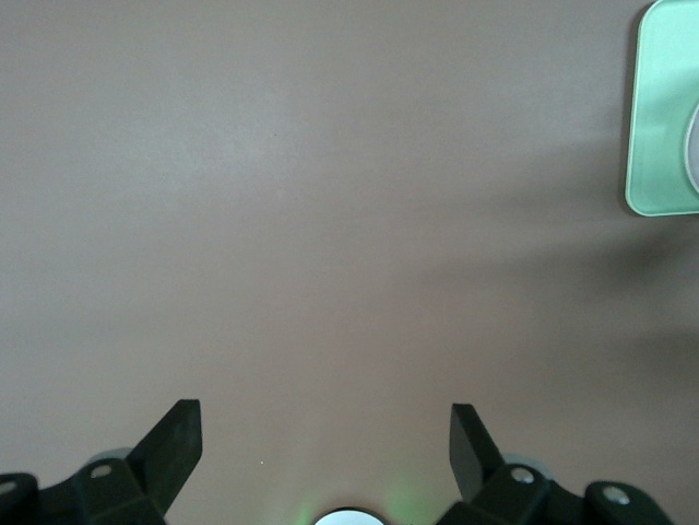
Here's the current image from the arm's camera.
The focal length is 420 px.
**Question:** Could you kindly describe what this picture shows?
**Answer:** A mostly bare, greyish surface is seen from a gripper's camera, with two black gripper fingers at the bottom, a round white shape between them, and part of a mint-green tray-like object in the upper right corner.

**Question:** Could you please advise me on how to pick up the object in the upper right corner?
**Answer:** Move the camera so that the whole object is in view first, then grip it gently by its rim and keep it level.

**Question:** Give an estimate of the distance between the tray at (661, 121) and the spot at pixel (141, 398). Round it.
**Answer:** 85 centimeters

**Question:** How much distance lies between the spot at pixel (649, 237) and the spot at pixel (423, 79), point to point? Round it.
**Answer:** 38 centimeters

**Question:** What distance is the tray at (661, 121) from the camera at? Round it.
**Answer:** 55 centimeters

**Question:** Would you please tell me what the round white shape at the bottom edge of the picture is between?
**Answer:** It is between the two black gripper fingers.

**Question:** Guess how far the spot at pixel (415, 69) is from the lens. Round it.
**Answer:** 54 centimeters

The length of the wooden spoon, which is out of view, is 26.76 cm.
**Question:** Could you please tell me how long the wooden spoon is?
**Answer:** 26.76 cm

